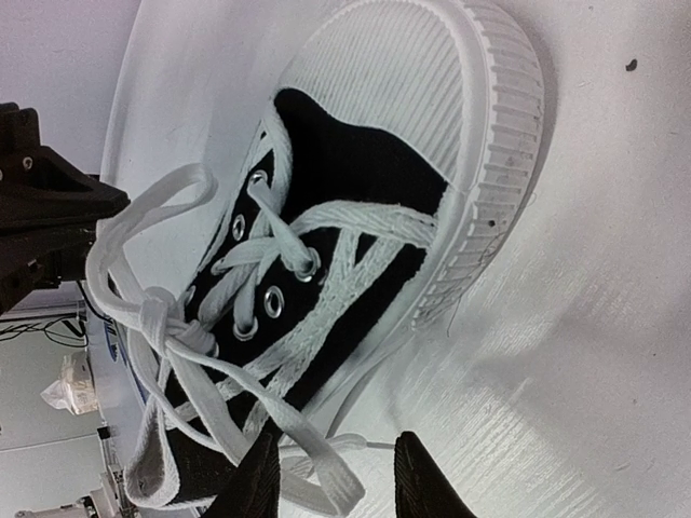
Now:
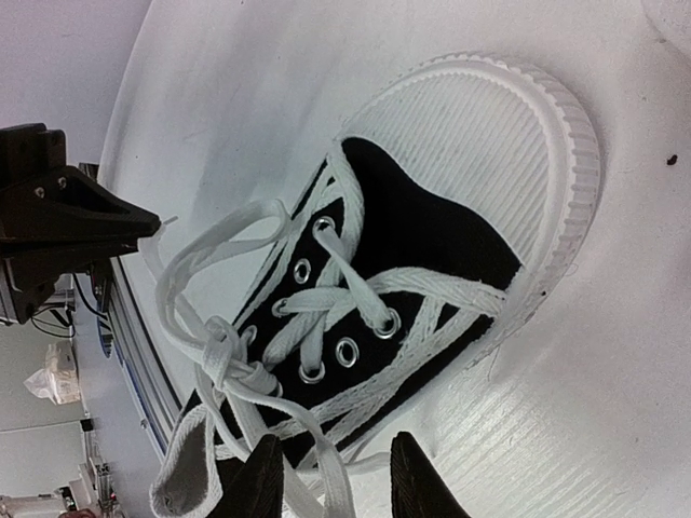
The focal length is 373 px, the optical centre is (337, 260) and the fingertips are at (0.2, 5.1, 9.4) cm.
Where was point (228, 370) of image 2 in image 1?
[166, 330]
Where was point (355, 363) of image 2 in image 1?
[281, 312]
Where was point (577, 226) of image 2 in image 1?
[515, 137]
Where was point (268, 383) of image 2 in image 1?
[204, 342]
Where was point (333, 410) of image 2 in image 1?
[264, 367]
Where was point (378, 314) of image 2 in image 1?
[297, 255]
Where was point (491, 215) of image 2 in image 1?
[403, 130]
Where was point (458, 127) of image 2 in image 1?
[367, 52]
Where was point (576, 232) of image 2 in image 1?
[516, 145]
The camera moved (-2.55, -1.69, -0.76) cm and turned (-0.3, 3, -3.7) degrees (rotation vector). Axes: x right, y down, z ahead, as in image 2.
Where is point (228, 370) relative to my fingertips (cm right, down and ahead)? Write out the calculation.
In image 1: (166, 330)
Lens distortion: too large to triangulate
Depth by eye: about 10.5 cm
Right of the camera: about -3.3 cm
Down from the camera: about 3.3 cm
Offset = (right, down, depth) - fingertips = (-3.3, 3.3, 10.5) - (0.2, 5.1, 9.4) = (-3.5, -1.8, 1.1) cm
If I closed now, would that point be between the fingertips? no
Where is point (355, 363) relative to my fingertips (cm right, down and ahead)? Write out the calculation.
In image 1: (281, 312)
Lens distortion: small
Corrected for the turn = (281, 312) rotated by (0.3, -3, 3.7) degrees = (258, 306)
Parallax in x = 258 - 355 = -97 px
Pixels from centre = 258 - 337 = -79 px
Depth = (focal length * move right - pixels from centre * move ahead) / parallax = (373 * (-2.55) - (-79) * (-0.76)) / (-97) = (-951.15 - 60.04) / (-97) = -1011.19 / (-97) = 10.4 cm
Right of the camera = (x - centre x) * depth / focal length = (355 - 337) * 10.4 / 373 = 0.5 cm
Down from the camera = (y - centre y) * depth / focal length = (363 - 260) * 10.4 / 373 = 2.9 cm
Offset = (right, down, depth) - fingertips = (0.5, 2.9, 10.4) - (0.2, 5.1, 9.4) = (0.3, -2.2, 1.0) cm
If I closed now, would that point be between the fingertips? no
